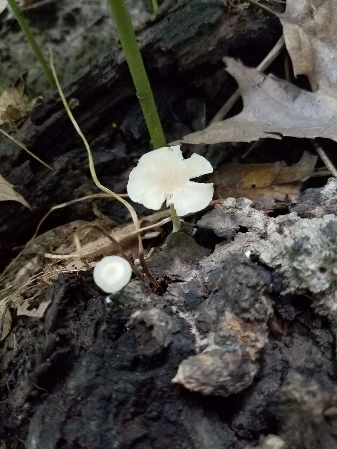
<question>Any idea how wide the white mushroom seen at (170, 181) is? [inches]</question>
<answer>Maybe 0.8in.</answer>
<question>Need depth of the white mushroom seen at (170, 181) from the camera. [inches]</question>
<answer>That's 5.3in.</answer>
<question>The thin dry stem seen at (91, 160) is how far from the camera? [inches]</question>
<answer>I'd say 5.7in.</answer>
<question>Tell me the distance between the thin dry stem seen at (91, 160) and the dry brown leaf seen at (263, 180). [inches]</question>
<answer>Best guess: 1.9in.</answer>
